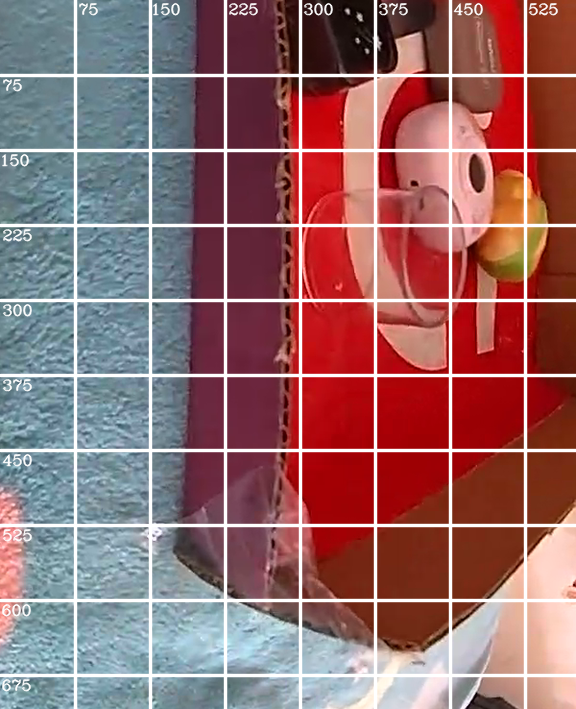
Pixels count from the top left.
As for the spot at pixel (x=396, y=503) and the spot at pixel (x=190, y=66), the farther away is the spot at pixel (x=396, y=503).
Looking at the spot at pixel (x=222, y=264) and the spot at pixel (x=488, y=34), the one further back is the spot at pixel (x=488, y=34).
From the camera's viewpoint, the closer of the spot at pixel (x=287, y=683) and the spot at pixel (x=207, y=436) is the spot at pixel (x=207, y=436).
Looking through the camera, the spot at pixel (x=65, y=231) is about 0.112 m away.
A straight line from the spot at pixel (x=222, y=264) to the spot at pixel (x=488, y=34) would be 0.176 m long.
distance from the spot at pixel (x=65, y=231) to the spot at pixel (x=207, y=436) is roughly 0.054 m
